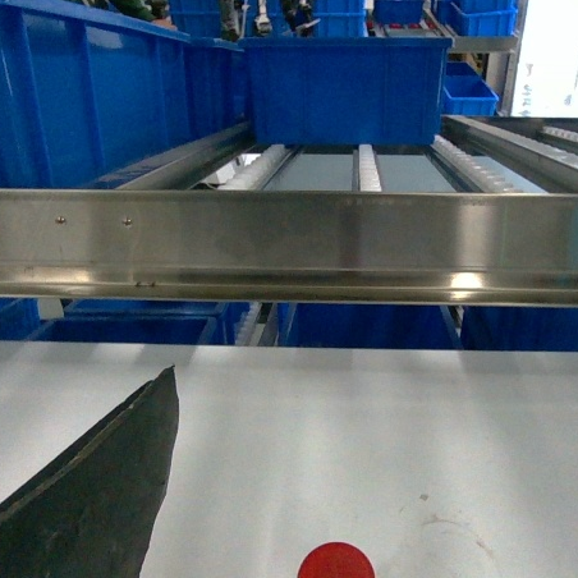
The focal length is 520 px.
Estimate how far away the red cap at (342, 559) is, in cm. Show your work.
Real size: about 3.0 cm
Edge pixels: (303, 559), (370, 559)
Size in the image = 370 - 303 = 67 px
Distance = focal length * real size / size in the image = 520 * 3.0 / 67 = 23.3 cm
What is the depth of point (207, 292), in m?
0.451
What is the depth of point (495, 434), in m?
0.424
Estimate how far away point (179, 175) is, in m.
0.611
